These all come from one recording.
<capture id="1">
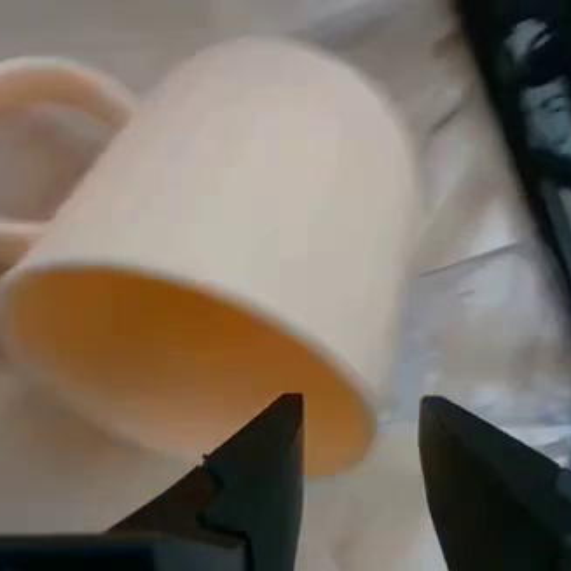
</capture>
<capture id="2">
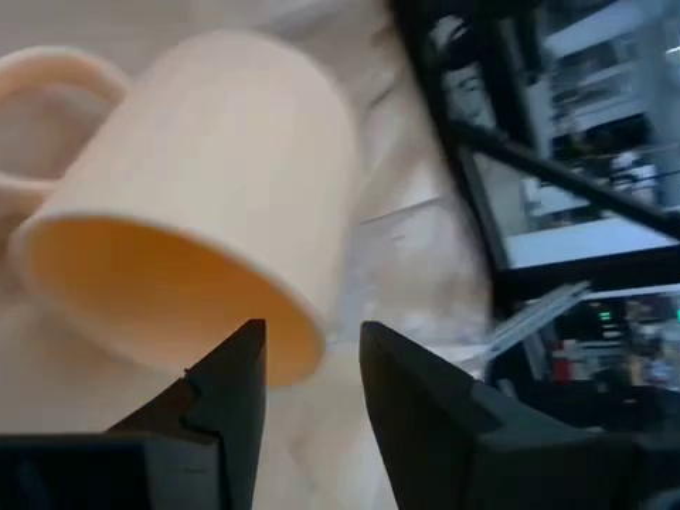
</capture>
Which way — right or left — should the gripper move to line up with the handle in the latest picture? left
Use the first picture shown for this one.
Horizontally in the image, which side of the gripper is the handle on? left
